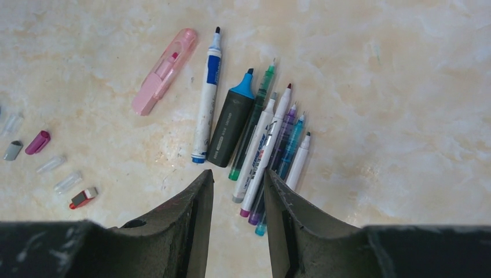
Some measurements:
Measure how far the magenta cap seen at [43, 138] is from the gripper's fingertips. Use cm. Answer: 32.3 centimetres.
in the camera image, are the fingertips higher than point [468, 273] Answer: Yes.
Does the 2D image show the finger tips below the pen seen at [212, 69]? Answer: Yes.
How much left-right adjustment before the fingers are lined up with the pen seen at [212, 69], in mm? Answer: Left by 29 millimetres.
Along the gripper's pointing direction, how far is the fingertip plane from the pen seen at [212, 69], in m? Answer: 0.134 metres.
